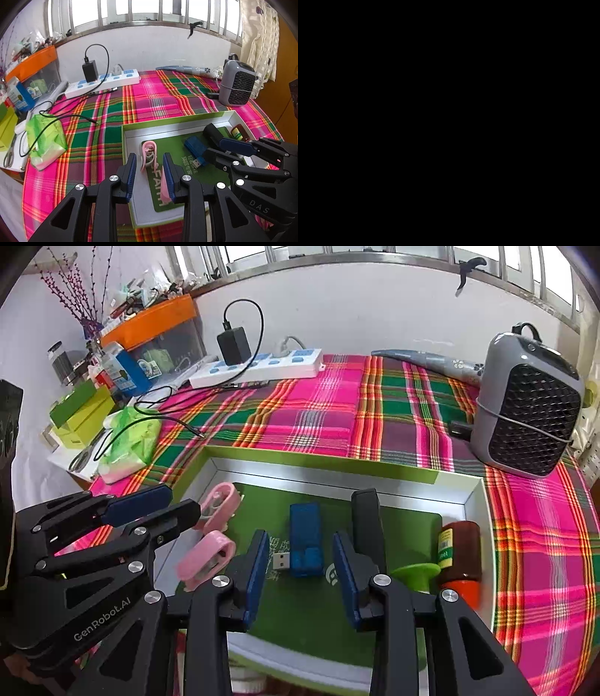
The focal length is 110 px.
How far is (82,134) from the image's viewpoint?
0.21 meters

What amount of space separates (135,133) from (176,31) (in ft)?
1.76

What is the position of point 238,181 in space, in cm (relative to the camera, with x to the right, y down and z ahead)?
(7.0, 4.3, 6.1)

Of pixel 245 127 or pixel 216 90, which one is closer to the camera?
pixel 245 127

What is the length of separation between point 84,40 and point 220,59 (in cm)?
76.8

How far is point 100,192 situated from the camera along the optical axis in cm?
6.0

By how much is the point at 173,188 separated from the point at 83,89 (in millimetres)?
353

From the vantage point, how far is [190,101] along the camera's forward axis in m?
0.27

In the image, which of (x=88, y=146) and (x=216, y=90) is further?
(x=216, y=90)

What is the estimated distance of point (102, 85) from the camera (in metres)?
0.31

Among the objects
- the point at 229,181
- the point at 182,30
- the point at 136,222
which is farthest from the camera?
the point at 182,30

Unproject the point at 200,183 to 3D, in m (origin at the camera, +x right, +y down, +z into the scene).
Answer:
(0.038, 0.041, 0.069)

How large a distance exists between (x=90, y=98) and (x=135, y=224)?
0.32 m

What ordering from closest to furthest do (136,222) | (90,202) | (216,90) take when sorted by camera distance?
(90,202), (136,222), (216,90)

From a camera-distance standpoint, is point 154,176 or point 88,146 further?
point 88,146

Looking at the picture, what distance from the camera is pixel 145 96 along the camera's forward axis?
11.29 inches

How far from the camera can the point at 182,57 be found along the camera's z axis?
0.51m

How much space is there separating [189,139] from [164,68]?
346mm

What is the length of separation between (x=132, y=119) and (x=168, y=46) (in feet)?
1.51

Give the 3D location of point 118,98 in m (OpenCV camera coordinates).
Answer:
(-0.076, -0.072, 0.281)

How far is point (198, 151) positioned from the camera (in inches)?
6.39

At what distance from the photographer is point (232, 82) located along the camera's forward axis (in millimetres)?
206

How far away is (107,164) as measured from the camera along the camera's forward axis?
0.17m
